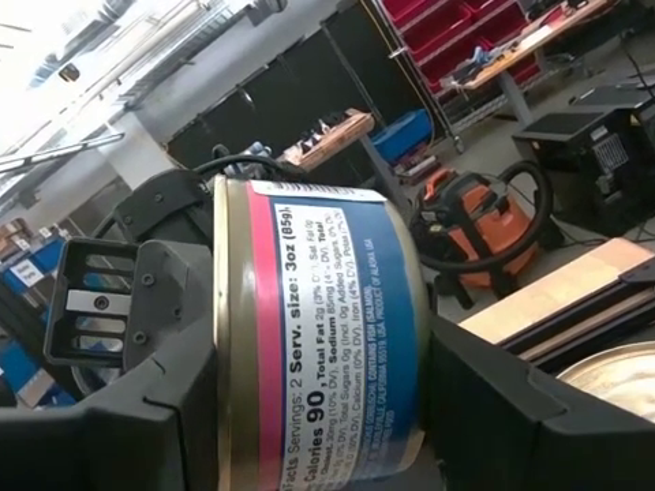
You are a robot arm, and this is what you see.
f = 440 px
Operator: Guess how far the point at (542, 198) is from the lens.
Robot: Approximately 2.18 m.
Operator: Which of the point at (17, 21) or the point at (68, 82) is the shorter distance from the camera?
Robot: The point at (17, 21).
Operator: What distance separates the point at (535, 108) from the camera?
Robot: Approximately 3.43 m.
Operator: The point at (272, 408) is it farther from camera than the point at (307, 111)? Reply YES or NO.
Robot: NO.
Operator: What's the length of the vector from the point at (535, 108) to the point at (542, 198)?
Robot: Approximately 1.58 m.
